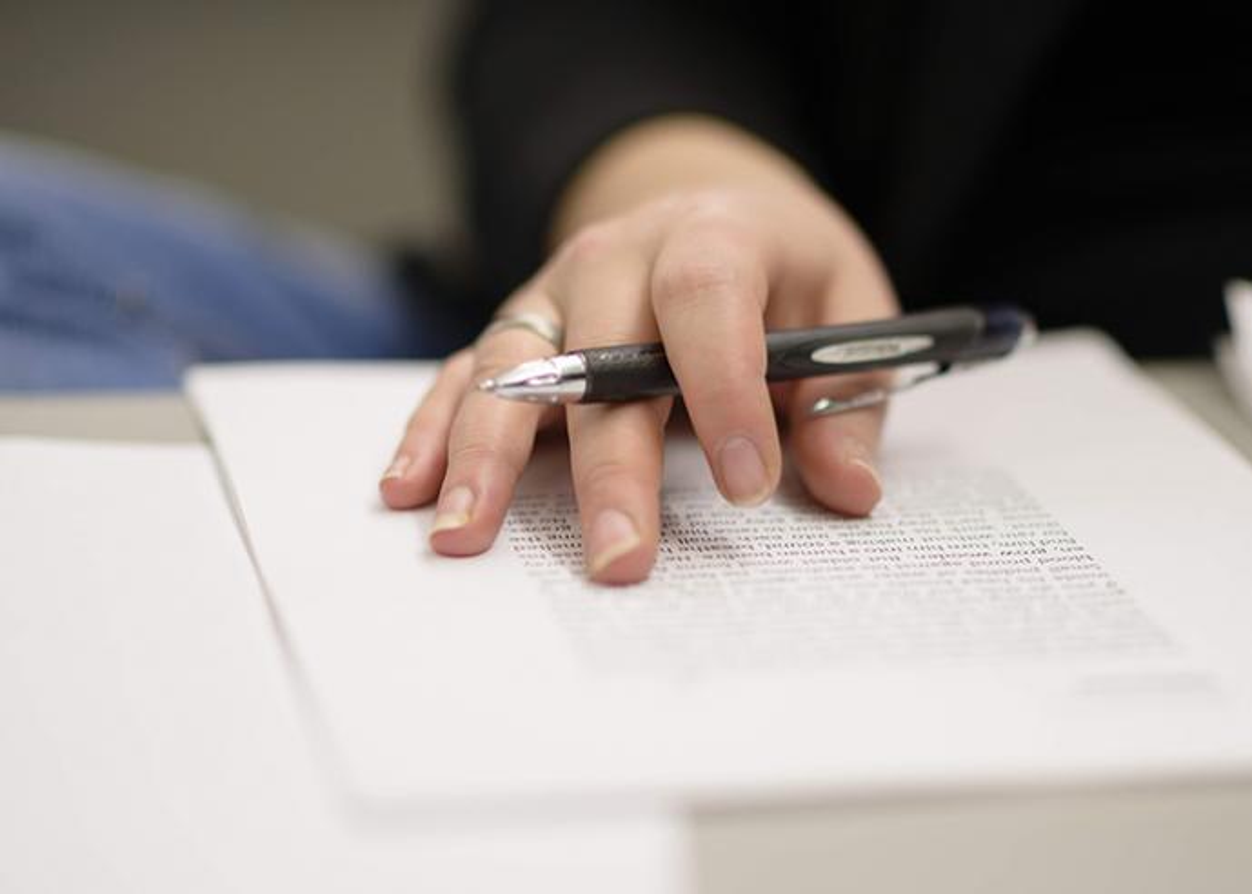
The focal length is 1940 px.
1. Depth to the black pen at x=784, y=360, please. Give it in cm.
46.9 centimetres
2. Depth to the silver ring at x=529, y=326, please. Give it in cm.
49.1 centimetres
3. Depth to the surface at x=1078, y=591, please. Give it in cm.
42.8 centimetres
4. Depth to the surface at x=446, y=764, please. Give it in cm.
36.8 centimetres
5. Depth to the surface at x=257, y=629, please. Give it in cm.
41.0 centimetres
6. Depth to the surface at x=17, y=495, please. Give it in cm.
45.7 centimetres
